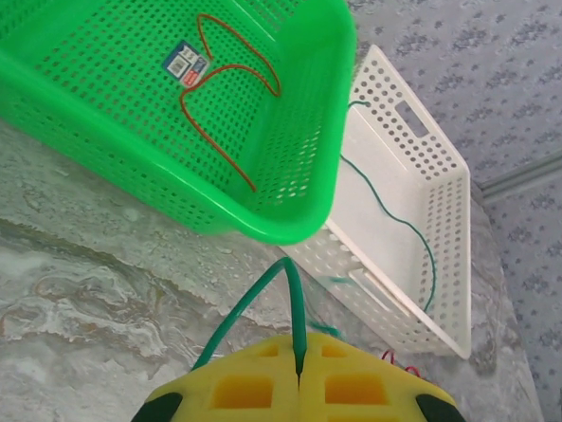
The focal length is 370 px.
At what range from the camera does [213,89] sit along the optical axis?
0.377 metres

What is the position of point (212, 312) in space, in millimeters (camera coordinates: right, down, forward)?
(-54, 80, 294)

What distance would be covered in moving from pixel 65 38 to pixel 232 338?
26.8 centimetres

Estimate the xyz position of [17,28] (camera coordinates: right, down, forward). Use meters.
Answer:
(-0.180, -0.124, 0.259)

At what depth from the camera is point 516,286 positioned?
79.8cm

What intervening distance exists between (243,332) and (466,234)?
33.5cm

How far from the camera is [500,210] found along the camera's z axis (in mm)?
881

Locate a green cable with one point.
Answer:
(294, 301)

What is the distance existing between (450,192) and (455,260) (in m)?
0.145

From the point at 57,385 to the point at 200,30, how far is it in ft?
1.130

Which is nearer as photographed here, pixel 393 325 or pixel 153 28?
pixel 153 28

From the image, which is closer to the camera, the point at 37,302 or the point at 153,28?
the point at 37,302

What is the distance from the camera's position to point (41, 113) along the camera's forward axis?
0.212 m

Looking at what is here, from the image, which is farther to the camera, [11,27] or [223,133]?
[223,133]

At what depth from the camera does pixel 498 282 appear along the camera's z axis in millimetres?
713

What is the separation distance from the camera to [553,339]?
713mm

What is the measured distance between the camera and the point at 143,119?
0.310m

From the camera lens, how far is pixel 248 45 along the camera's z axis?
43.8cm
